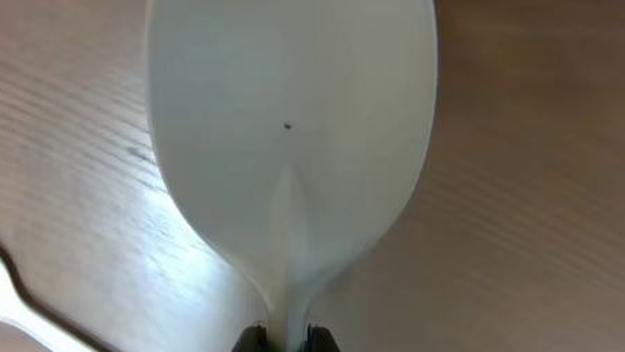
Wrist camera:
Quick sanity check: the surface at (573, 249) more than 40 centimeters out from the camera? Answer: no
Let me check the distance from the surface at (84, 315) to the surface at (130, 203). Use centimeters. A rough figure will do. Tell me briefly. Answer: Measured point to point, the surface at (84, 315) and the surface at (130, 203) are 6 centimeters apart.
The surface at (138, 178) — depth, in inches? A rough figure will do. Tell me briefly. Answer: The range from the camera to the surface at (138, 178) is 6 inches.
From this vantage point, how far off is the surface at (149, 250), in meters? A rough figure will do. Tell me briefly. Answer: Seen from the camera, the surface at (149, 250) lies at a depth of 0.18 meters.
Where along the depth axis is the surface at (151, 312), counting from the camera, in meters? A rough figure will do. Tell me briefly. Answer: Along the camera's viewing axis, the surface at (151, 312) is 0.19 meters out.
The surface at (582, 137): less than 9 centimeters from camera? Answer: no
